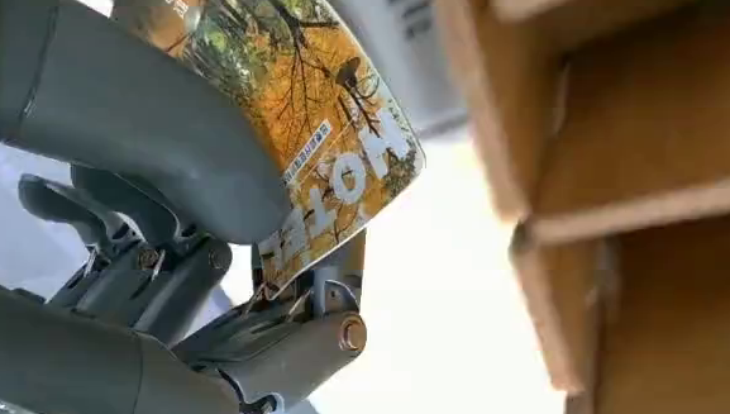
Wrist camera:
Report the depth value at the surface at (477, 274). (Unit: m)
Its depth is about 0.19 metres.
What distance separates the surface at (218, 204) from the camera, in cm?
Looks like 10 centimetres.
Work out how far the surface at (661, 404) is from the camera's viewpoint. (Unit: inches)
It's roughly 3 inches from the lens.
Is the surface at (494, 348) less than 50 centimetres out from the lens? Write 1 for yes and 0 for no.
1
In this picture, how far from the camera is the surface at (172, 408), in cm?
Approximately 8 centimetres.
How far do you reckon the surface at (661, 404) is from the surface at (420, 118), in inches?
Close to 3 inches.
